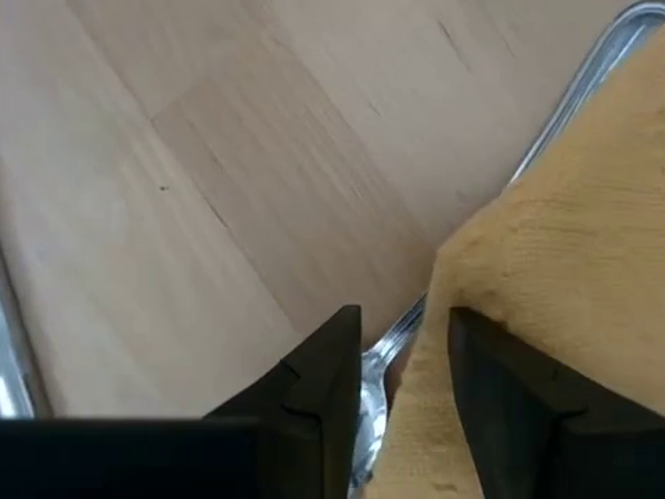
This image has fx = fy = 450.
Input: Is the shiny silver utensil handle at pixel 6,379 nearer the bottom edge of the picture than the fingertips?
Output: yes
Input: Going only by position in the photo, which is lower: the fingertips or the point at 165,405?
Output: the point at 165,405
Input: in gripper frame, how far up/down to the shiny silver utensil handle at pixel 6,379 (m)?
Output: down by 0.031 m
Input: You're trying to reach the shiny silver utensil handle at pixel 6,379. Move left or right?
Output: left
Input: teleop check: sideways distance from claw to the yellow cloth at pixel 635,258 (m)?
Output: right by 0.050 m
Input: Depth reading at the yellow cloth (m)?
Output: 0.101 m
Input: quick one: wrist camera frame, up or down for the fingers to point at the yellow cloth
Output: up
